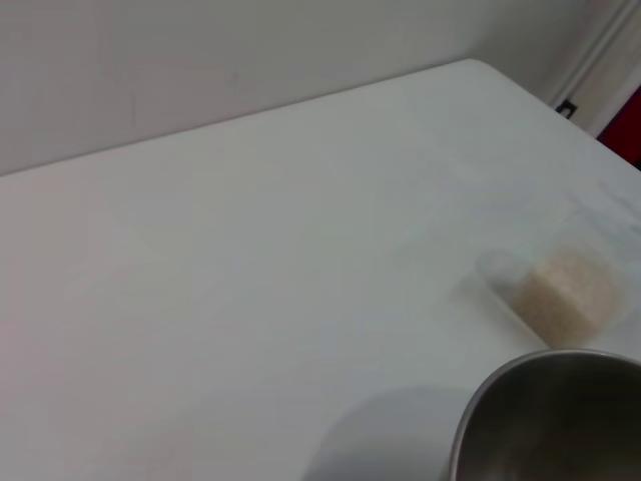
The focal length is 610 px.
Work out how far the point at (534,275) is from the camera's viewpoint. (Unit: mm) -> 427mm
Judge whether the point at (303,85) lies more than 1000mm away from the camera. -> no
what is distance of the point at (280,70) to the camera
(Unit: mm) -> 486mm
